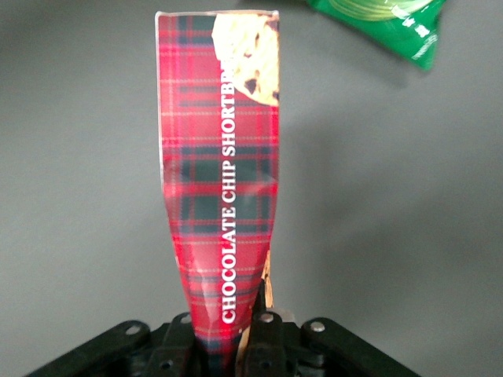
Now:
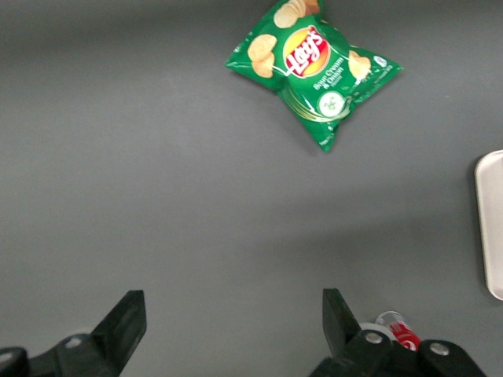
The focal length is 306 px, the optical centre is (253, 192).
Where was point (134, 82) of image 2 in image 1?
[96, 70]
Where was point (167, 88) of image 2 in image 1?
[145, 60]
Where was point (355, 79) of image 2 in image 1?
out of view
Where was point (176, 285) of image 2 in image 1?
hidden
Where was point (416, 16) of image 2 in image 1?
out of view
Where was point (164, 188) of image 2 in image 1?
hidden
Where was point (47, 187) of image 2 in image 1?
[25, 260]
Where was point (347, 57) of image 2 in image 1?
out of view
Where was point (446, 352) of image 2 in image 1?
on the gripper
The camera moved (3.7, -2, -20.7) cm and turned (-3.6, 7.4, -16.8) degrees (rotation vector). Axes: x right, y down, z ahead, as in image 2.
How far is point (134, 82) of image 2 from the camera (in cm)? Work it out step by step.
In image 1: (96, 70)
Lens distortion: small
With the camera's turn undone = (96, 70) rotated by (3.6, -7.4, 16.8) degrees = (88, -14)
Disparity in y = -14 − 82 = -96 px
Pixels from centre = -14 − 192 = -206 px
Depth = (focal length × move down − pixels from centre × move ahead) ÷ disparity = (306 × (-2) − (-206) × (-20.7)) ÷ (-96) = (-612 − 4264.2) ÷ (-96) = -4876.2 ÷ (-96) = 50.8 cm
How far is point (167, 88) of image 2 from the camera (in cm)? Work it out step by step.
In image 1: (145, 60)
Lens distortion: small
With the camera's turn undone = (145, 60) rotated by (3.6, -7.4, 16.8) degrees = (145, -5)
Disparity in y = -5 − 88 = -93 px
Pixels from centre = -5 − 192 = -197 px
Depth = (focal length × move down − pixels from centre × move ahead) ÷ disparity = (306 × (-2) − (-197) × (-20.7)) ÷ (-93) = (-612 − 4077.9) ÷ (-93) = -4689.9 ÷ (-93) = 50.4 cm
